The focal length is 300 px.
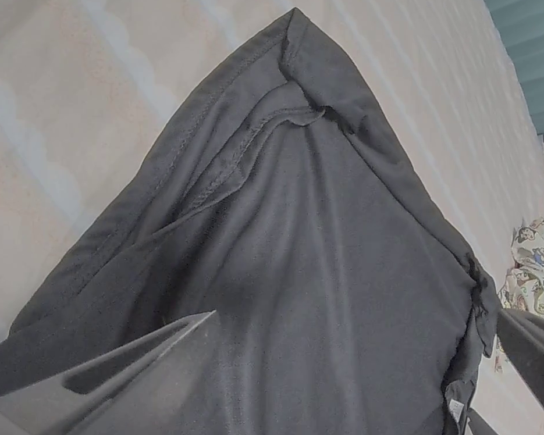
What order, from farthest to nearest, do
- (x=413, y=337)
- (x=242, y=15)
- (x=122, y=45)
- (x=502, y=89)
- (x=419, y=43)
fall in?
1. (x=502, y=89)
2. (x=419, y=43)
3. (x=413, y=337)
4. (x=242, y=15)
5. (x=122, y=45)

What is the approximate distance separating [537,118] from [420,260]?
1.624 meters

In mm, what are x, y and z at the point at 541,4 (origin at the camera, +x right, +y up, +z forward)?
(1137, 929, 758)

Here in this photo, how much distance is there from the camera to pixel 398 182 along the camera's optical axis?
29.2 cm

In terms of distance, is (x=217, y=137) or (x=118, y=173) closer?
(x=118, y=173)

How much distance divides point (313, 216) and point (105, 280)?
0.487 feet

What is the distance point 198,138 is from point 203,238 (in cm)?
6.1

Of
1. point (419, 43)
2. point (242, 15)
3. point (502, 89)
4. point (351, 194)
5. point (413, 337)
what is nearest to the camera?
point (242, 15)

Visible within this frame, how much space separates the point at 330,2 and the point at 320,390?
0.366 meters

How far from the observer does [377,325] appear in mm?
268

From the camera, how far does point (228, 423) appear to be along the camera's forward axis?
0.184 m

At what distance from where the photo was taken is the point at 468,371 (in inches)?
13.76

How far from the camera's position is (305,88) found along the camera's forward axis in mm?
226

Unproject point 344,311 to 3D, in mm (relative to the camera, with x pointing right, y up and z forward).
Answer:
(57, -80, 248)

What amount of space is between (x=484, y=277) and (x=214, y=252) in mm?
411

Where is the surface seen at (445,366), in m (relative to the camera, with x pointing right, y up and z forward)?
(0.213, -0.204, 0.336)

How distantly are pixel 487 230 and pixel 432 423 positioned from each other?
34.0cm

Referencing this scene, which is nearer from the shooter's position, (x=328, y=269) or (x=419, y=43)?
(x=328, y=269)

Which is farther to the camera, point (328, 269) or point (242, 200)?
point (328, 269)

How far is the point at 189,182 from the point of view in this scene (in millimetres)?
185

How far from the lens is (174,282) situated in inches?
6.88

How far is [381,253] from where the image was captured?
27.9cm

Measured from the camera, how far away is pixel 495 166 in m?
0.517
